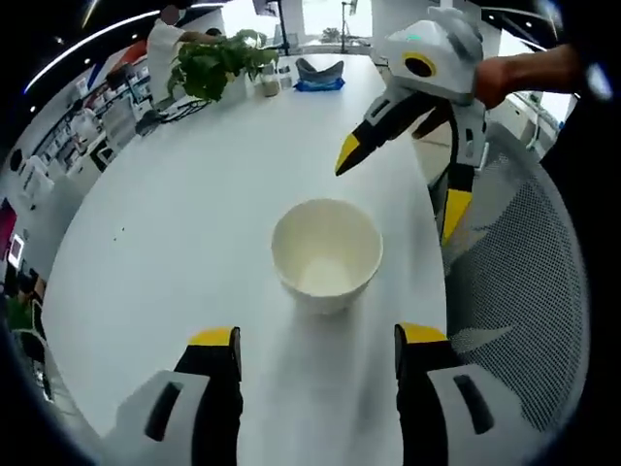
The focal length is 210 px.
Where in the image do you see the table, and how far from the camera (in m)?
(175, 252), 0.266 m

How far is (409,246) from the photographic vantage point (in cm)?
25.6

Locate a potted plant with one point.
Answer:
(215, 60)

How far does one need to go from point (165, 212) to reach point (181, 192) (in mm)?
52

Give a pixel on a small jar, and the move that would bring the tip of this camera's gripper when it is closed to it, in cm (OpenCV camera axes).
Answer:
[269, 83], offset (-16.2, -57.2, 45.0)

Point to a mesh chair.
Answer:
(524,282)

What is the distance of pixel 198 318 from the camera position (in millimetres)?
211

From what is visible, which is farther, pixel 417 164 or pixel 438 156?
pixel 438 156

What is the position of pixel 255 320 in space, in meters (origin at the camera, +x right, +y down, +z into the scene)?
(-0.069, 0.101, 0.212)

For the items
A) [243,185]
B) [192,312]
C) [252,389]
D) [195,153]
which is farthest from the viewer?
[195,153]

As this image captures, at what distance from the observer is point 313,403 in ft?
0.52

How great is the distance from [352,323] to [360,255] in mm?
97

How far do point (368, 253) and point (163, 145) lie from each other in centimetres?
71.1

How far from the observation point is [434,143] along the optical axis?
5.715ft

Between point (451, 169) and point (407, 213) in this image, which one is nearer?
point (451, 169)

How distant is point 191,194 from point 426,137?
225.6 centimetres

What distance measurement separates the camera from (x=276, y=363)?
185mm

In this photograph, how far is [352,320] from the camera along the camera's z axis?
0.685ft

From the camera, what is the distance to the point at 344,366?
181mm

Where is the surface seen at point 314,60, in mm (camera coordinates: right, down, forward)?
(-7, -1141, 1017)

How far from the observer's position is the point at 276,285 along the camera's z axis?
236 millimetres
